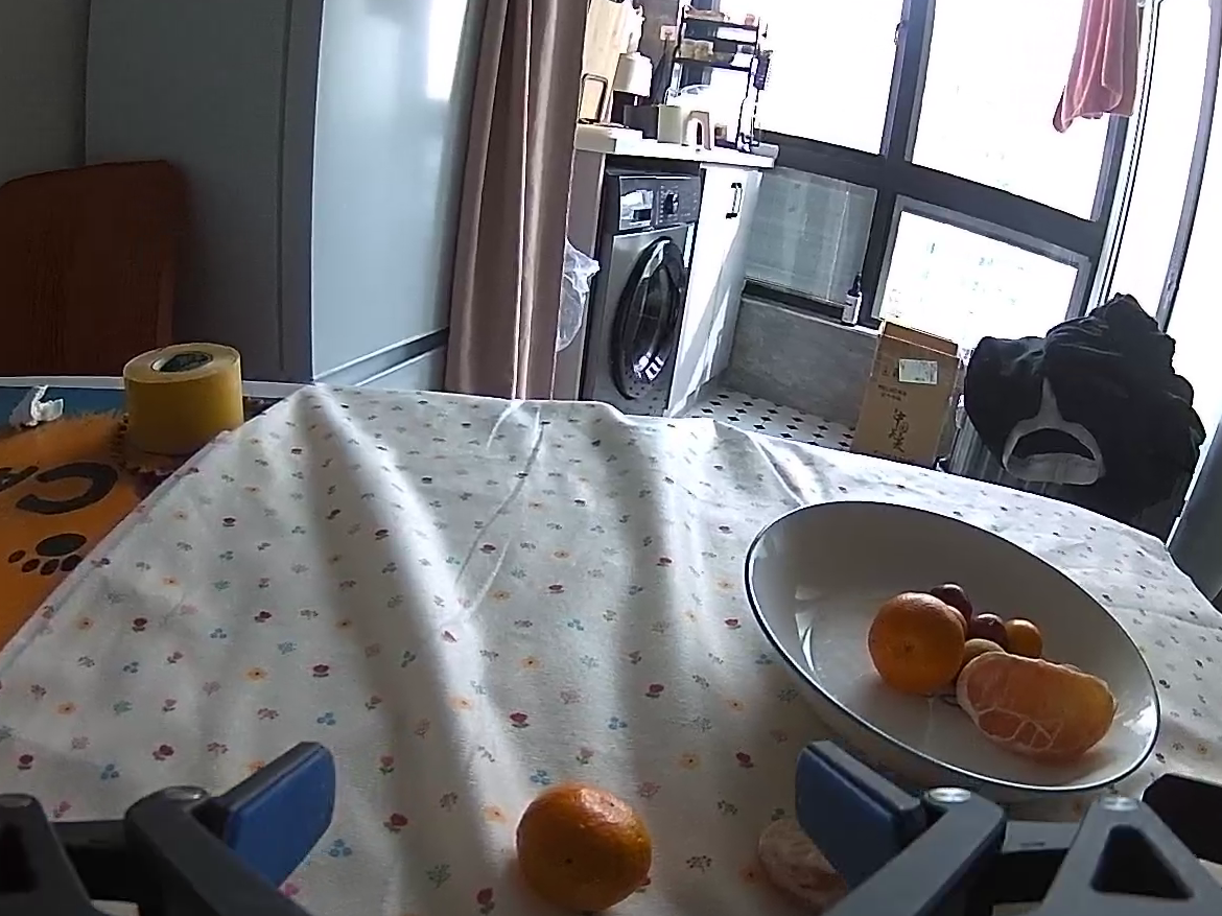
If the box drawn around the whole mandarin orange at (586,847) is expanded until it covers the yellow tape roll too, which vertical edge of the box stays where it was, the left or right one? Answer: right
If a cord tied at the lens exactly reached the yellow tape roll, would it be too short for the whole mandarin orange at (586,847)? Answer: no
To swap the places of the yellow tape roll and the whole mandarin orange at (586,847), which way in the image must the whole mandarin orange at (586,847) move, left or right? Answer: left
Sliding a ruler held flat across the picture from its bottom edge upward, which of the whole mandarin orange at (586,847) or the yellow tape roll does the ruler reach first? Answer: the whole mandarin orange
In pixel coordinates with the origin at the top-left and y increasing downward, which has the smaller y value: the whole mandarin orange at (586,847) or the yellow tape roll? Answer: the yellow tape roll
